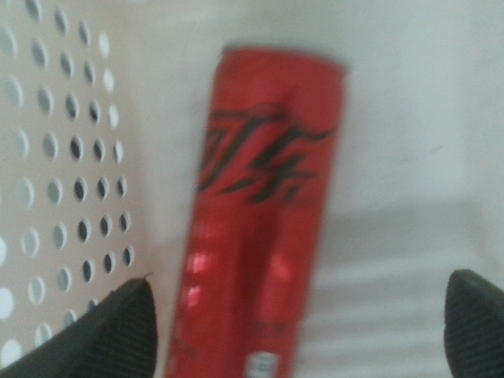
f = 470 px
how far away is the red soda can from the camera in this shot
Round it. 0.17 metres.
